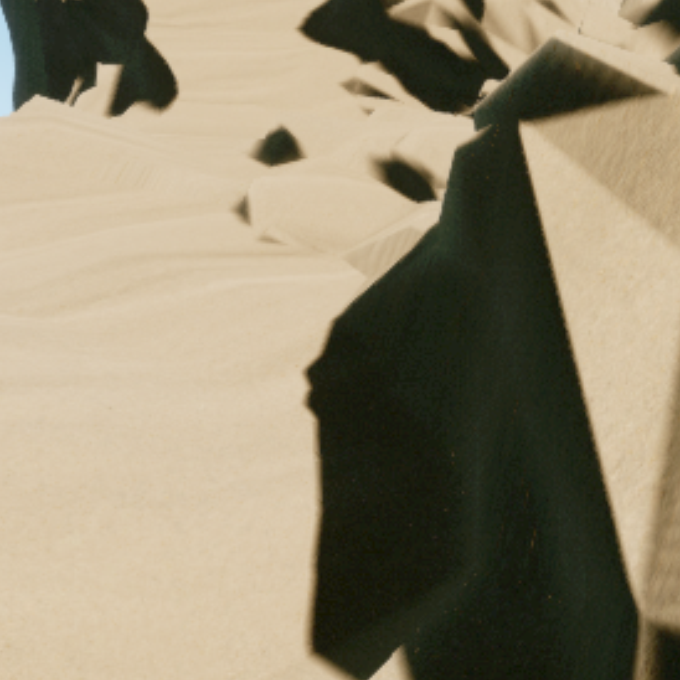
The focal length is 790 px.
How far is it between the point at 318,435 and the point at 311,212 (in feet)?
10.00

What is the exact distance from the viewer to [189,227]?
19.7ft

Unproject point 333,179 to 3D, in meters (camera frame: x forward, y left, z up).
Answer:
(6.88, 0.03, 1.40)

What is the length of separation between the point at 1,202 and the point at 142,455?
4406 mm

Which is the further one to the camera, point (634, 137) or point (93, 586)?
point (93, 586)

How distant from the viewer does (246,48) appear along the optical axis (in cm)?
1287

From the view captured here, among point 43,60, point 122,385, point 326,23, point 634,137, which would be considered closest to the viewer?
point 634,137

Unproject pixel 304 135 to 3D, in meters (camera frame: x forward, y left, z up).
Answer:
(8.17, 0.33, 2.11)

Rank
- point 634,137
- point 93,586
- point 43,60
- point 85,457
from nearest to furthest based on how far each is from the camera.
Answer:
point 634,137 → point 93,586 → point 85,457 → point 43,60

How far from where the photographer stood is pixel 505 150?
2920mm

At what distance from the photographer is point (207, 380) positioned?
3717 mm

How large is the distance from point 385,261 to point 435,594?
263cm

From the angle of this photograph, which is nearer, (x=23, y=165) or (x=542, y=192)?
(x=542, y=192)

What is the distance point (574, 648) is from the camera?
1652 mm

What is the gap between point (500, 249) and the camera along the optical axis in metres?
2.97

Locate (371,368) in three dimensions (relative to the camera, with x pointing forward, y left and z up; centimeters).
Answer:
(380, -16, -12)

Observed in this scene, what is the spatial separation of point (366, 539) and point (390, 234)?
2.66 m

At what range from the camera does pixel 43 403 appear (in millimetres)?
3229

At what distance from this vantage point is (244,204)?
662cm

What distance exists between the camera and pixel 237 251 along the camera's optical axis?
547cm

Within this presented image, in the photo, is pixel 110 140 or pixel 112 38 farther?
pixel 112 38

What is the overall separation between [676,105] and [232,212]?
15.9ft

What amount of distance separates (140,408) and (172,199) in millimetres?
3909
